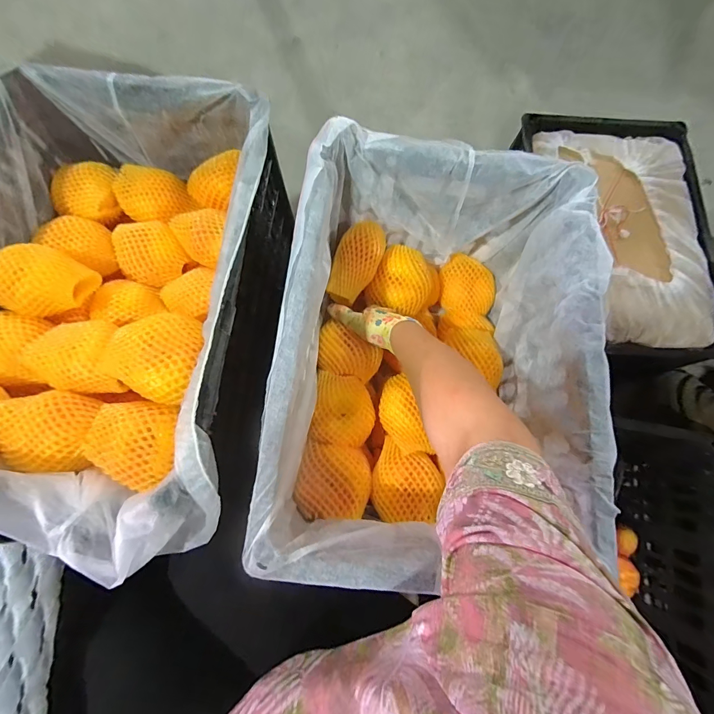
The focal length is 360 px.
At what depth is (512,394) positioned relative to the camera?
526 millimetres

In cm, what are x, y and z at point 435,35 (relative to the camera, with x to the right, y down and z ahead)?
(25.8, -105.2, 117.1)

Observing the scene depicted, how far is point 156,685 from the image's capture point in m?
0.408

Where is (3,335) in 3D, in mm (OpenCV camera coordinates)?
(-400, -24, 406)

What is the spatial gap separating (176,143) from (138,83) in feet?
0.253

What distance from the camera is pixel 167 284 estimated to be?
48.5 cm

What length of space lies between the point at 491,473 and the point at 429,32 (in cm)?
147.9

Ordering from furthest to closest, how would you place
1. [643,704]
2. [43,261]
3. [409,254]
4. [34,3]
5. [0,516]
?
[34,3], [409,254], [43,261], [0,516], [643,704]

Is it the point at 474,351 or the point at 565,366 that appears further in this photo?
the point at 474,351

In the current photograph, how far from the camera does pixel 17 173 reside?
463 mm

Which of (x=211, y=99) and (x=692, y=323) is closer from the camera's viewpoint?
(x=211, y=99)

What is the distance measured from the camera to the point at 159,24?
1185 millimetres

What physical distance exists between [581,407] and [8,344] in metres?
0.626

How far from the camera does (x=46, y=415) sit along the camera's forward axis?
1.184 feet

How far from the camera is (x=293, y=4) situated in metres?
1.221

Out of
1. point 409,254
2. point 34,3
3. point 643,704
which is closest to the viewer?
point 643,704

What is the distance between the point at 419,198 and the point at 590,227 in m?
0.211

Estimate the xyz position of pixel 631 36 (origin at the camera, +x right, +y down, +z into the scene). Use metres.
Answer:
(0.929, -1.083, 1.212)

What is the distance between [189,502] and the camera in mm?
320

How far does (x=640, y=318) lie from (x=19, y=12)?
1945mm

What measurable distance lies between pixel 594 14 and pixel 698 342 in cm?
135.2

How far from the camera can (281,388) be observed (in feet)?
1.140
